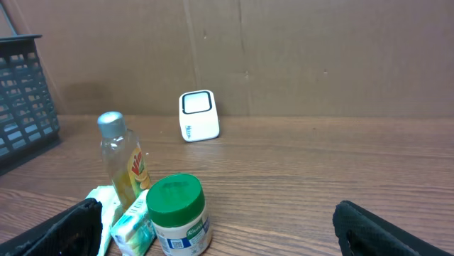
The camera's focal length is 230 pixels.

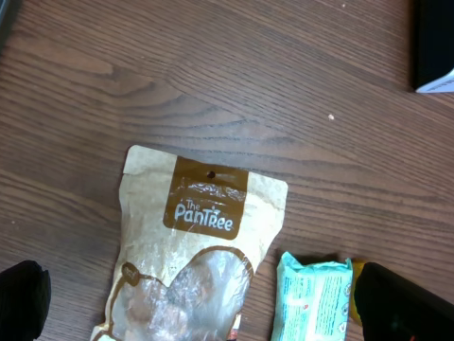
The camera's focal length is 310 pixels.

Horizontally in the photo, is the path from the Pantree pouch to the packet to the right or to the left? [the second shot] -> right
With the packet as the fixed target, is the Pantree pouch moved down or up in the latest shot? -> down
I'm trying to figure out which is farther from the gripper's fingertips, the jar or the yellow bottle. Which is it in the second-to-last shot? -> the yellow bottle
